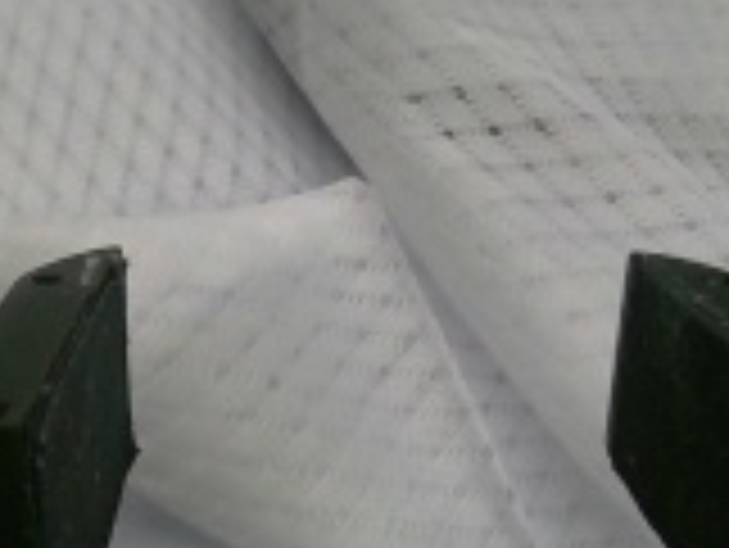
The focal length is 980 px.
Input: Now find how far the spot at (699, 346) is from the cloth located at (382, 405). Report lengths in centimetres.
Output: 7.2 centimetres.
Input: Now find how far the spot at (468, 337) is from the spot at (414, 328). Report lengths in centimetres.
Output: 1.0 centimetres.
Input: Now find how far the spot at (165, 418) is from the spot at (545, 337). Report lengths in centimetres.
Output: 6.6 centimetres.
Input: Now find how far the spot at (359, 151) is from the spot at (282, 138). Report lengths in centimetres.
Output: 1.4 centimetres.
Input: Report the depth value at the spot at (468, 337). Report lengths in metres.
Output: 0.168 metres.
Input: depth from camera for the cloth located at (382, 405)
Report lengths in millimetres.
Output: 156 millimetres.
